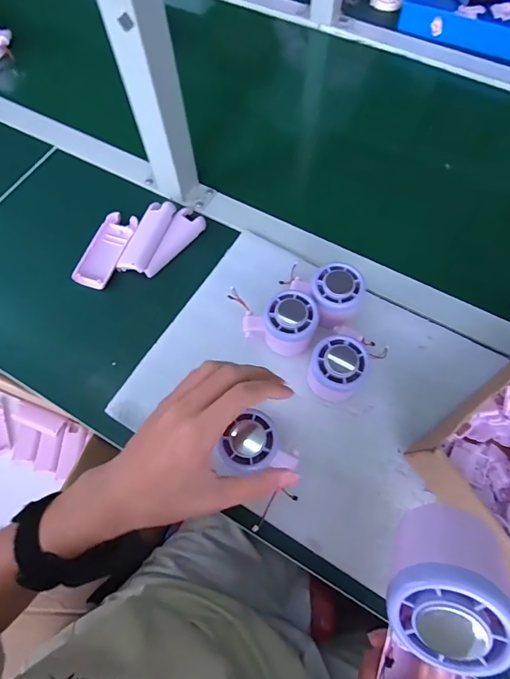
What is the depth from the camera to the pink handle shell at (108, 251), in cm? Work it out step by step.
Edges: (134, 216), (91, 288)
True size parallel to the image plane ≈ 10.5 cm
Apparent size = √((134 - 91)² + (288 - 216)²) = 84 px
Focal length ≈ 400 px
Distance = focal length × true size / apparent size = 400 × 10.5 / 84 = 50.0 cm
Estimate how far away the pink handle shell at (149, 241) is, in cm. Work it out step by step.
Edges: (167, 201), (129, 270)
True size parallel to the image plane ≈ 9.8 cm
Apparent size = √((167 - 129)² + (270 - 201)²) = 79 px
Distance = focal length × true size / apparent size = 400 × 9.8 / 79 = 49.6 cm
